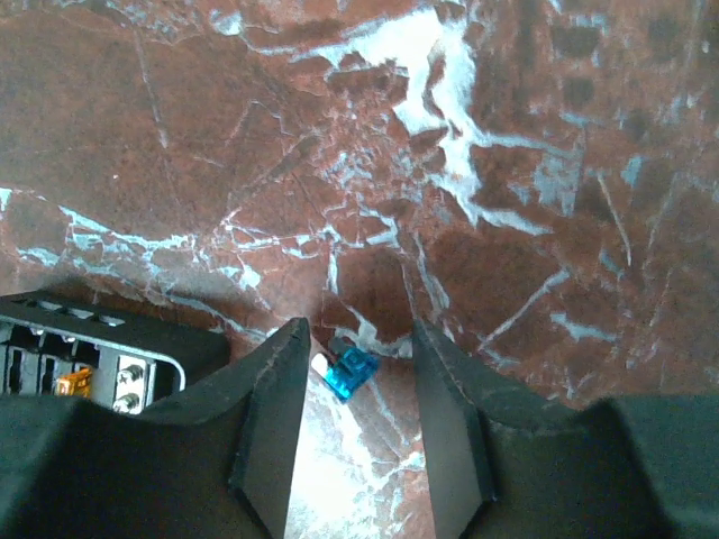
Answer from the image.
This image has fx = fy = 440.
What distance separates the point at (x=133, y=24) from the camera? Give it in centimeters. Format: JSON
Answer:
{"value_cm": 15.4}
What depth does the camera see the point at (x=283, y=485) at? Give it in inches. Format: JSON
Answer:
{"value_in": 3.6}
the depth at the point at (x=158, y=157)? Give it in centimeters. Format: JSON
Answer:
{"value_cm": 15.8}
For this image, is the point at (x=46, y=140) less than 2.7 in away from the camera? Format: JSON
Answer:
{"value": false}
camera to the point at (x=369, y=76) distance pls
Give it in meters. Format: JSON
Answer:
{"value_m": 0.145}
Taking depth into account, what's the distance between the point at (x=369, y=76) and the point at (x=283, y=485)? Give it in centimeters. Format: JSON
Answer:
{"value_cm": 12.3}
